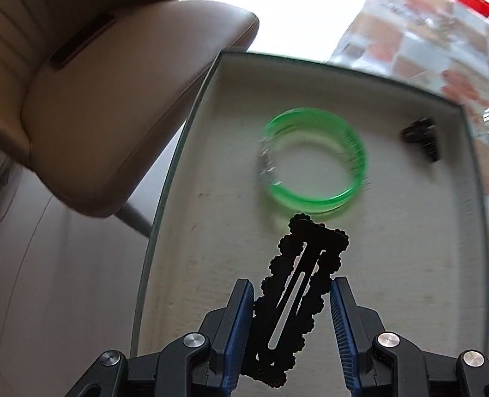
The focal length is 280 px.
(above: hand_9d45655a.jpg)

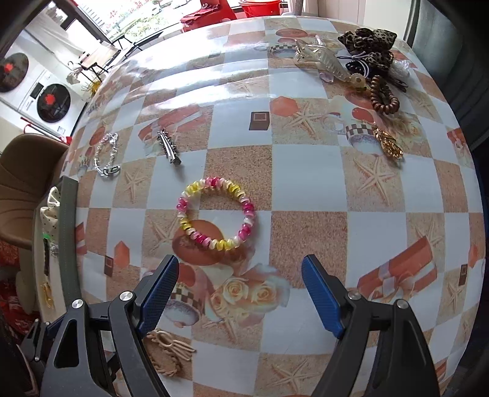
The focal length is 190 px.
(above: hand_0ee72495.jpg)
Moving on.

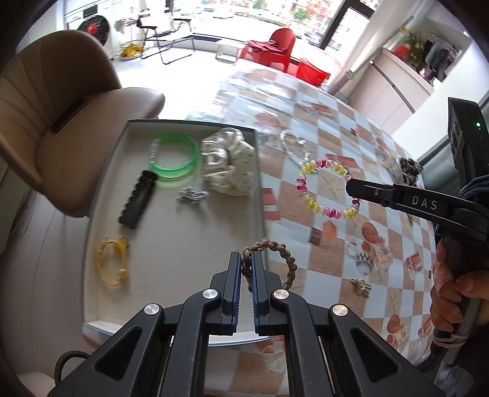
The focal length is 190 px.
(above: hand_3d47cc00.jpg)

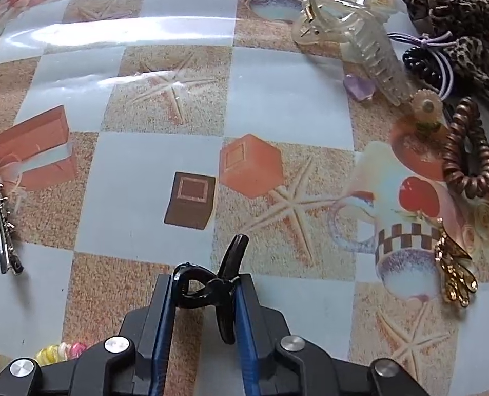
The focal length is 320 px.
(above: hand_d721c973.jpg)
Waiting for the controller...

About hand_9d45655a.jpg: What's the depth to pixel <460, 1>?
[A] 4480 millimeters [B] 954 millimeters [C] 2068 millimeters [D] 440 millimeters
[B] 954 millimeters
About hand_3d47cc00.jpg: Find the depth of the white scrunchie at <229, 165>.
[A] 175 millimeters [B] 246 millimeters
[B] 246 millimeters
